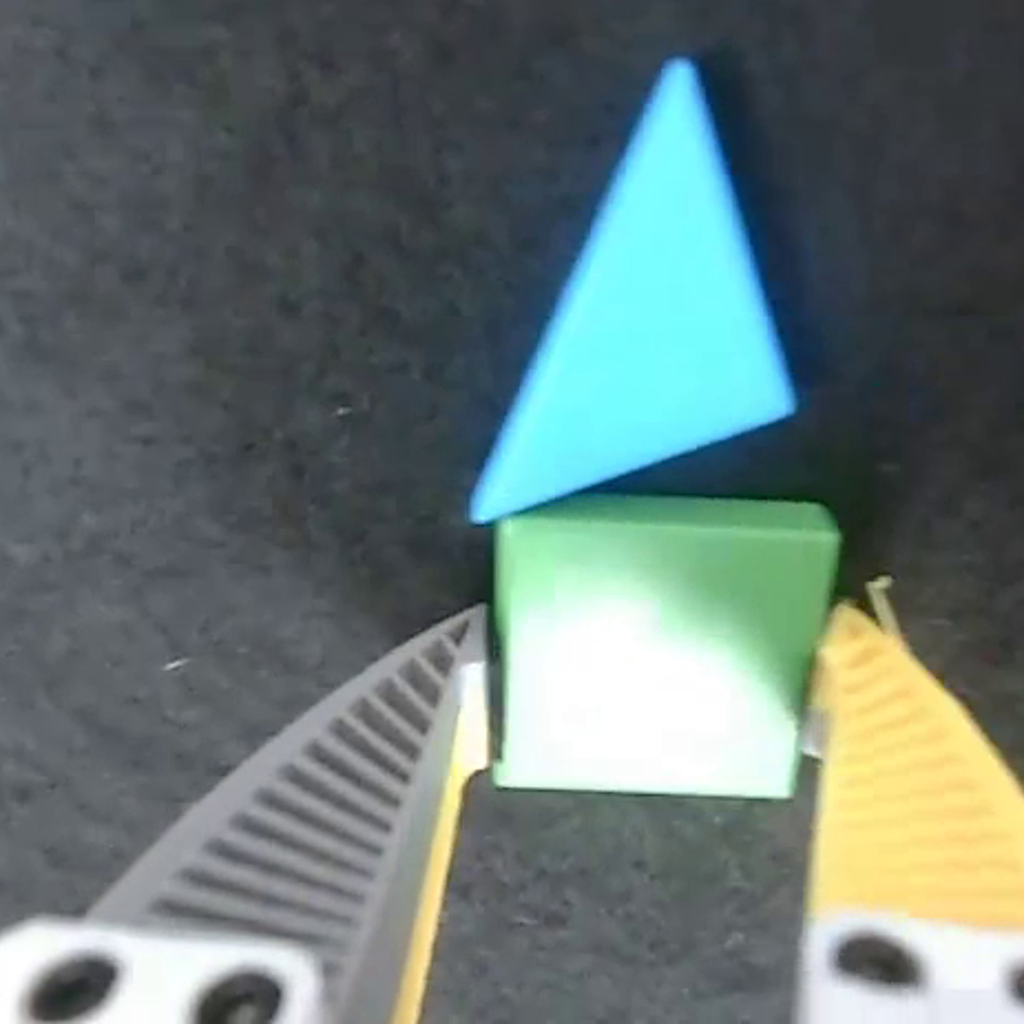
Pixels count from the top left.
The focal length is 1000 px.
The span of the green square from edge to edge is 3.5 cm.
